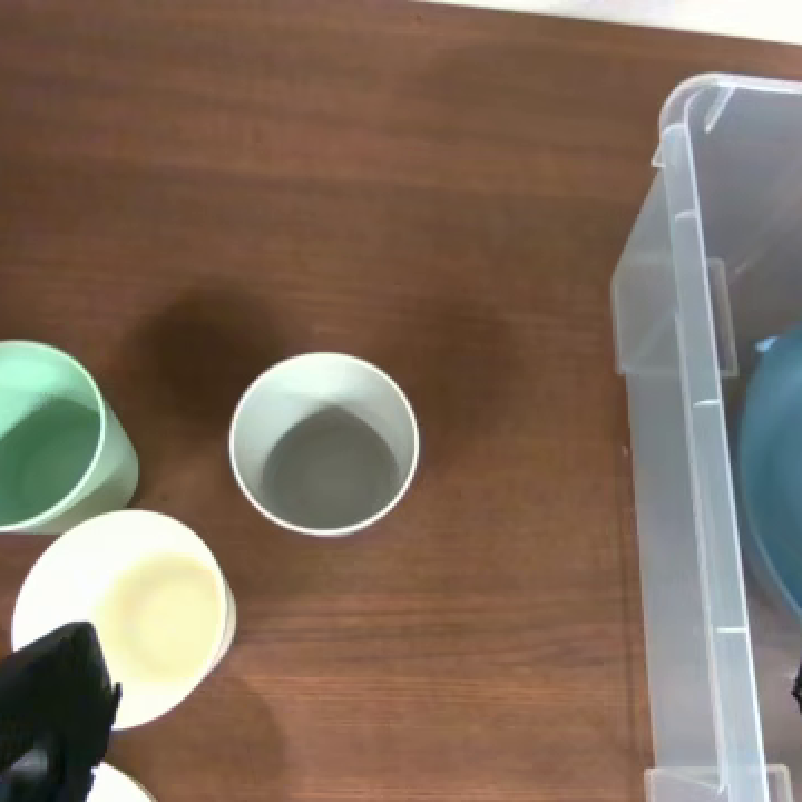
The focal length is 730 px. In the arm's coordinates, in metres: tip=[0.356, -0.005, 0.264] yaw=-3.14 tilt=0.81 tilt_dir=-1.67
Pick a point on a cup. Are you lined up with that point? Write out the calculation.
Cup: pixel (18, 453)
Spot straight below the gripper: (396, 664)
Offset right in the image: about -0.189 m
Offset up in the image: about 0.094 m
Image right, in the arm's axes = (cos(yaw), sin(yaw)) = (cos(-3.14), sin(-3.14)) = (-1.000, -0.002)
Image up, in the arm's axes = (-sin(yaw), cos(yaw)) = (0.002, -1.000)
Move = offset right * image right + offset up * image up = -0.189 * (-1.000, -0.002) + 0.094 * (0.002, -1.000) = (0.189, -0.094) m
New position = tip + move = (0.356, -0.005) + (0.189, -0.094) = (0.545, -0.099) m
Length of the move = sqrt(0.189^2 + (-0.094)^2) = 0.211 m
Lined up (within 0.02 m)? 0.211 >= 0.02, so no
